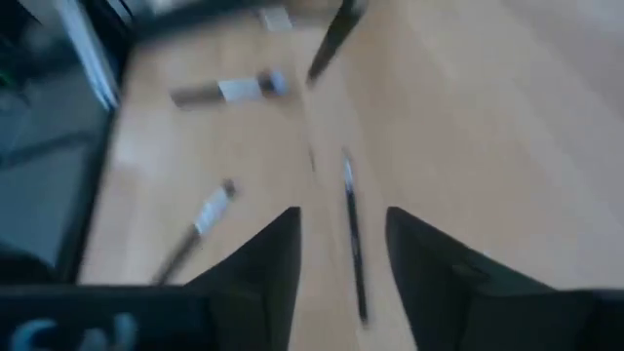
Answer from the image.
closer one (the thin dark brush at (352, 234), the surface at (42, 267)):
the thin dark brush at (352, 234)
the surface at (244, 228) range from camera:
0.271 m
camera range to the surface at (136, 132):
0.376 m
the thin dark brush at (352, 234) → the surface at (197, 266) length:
0.131 m
